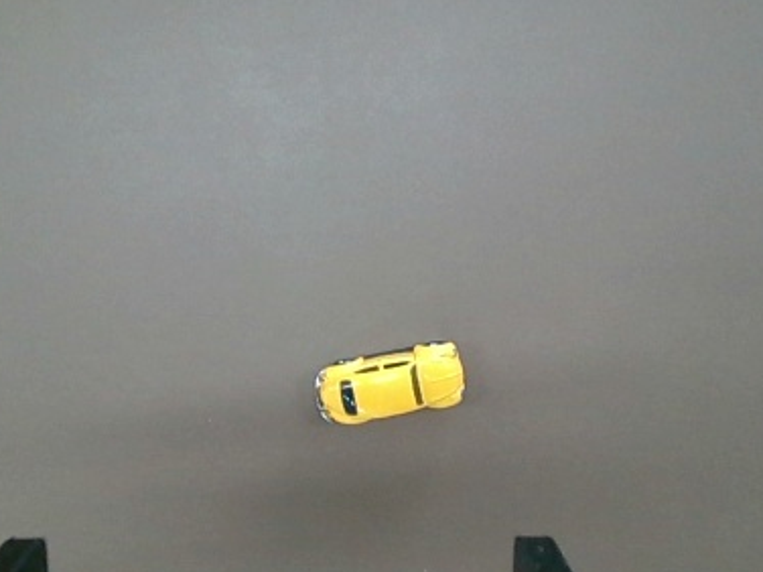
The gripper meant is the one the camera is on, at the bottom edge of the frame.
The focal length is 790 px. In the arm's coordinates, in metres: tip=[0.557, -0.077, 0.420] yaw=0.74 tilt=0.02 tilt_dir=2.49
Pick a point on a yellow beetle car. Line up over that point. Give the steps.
Yellow beetle car: at (404, 380)
Spot straight below the gripper: (322, 293)
Error right in the image ≈ 0.059 m
Error up in the image ≈ -0.060 m
Image right, in the arm's axes = (cos(yaw), sin(yaw)) = (cos(0.74), sin(0.74)) = (0.738, 0.674)
Image up, in the arm's axes = (-sin(yaw), cos(yaw)) = (-0.674, 0.738)
Move = error right · image right + error up · image up = 0.059 · (0.738, 0.674) + (-0.060) · (-0.674, 0.738) = (0.084, -0.005) m
Goal = tip + move = (0.557, -0.077) + (0.084, -0.005) = (0.641, -0.082) m
Distance to move = √(0.084² + (-0.005)²) = 0.084 m
Already lined up (within 0.02 m)? 0.084 ≥ 0.02, so no
